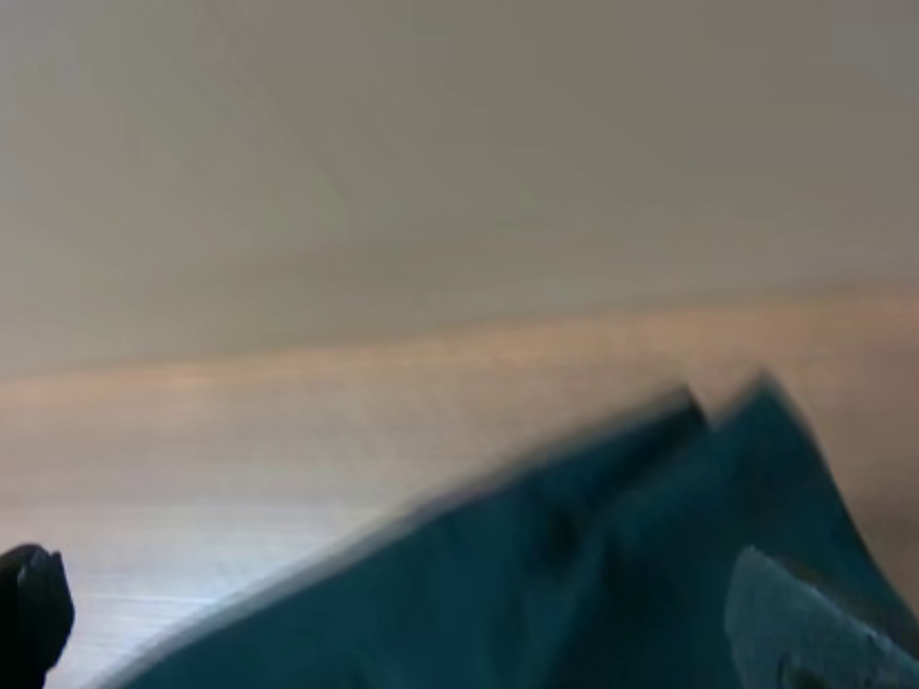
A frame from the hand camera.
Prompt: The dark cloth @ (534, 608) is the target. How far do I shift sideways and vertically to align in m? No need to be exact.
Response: Right 0.05 metres, then down 0.13 metres.

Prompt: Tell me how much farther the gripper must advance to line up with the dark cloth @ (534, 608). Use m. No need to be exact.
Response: 0.12 metres.

